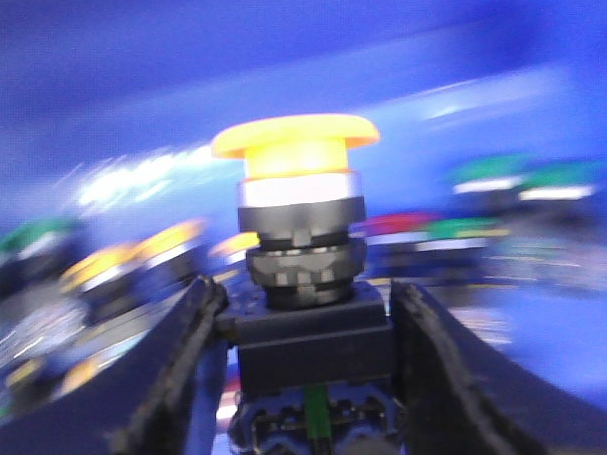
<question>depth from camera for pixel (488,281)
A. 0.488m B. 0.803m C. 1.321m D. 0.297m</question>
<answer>D. 0.297m</answer>
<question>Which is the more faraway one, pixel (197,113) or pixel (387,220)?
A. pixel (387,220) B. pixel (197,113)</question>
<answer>B. pixel (197,113)</answer>
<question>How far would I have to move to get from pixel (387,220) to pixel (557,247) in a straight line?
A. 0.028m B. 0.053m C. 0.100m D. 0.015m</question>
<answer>C. 0.100m</answer>
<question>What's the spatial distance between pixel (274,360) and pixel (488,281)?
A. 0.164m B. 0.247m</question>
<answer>B. 0.247m</answer>
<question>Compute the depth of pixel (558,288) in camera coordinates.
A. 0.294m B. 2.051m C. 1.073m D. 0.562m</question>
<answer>A. 0.294m</answer>
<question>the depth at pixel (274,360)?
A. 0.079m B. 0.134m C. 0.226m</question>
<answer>A. 0.079m</answer>
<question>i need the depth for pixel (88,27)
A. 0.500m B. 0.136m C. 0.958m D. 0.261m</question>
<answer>D. 0.261m</answer>
